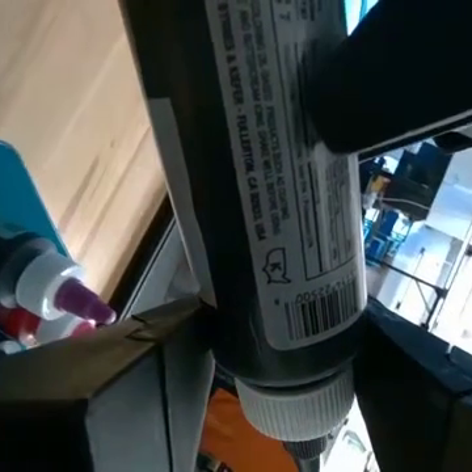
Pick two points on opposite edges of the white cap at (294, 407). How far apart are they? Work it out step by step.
Actual size ≈ 2.4 cm
Edge pixels: (244, 412), (351, 402)
Size in pixels = sqrt((351 - 244)^2 + (412 - 402)^2) = 107 px
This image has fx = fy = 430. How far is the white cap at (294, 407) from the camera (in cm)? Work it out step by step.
Distance = focal length * actual size / size in pixels = 430 * 2.4 / 107 = 9.6 cm
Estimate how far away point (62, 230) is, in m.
0.331
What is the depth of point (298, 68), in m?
0.066
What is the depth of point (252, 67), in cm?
6.4
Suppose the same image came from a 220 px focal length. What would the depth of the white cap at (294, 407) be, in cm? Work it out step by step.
Distance = focal length * actual size / size in pixels = 220 * 2.4 / 107 = 4.9 cm
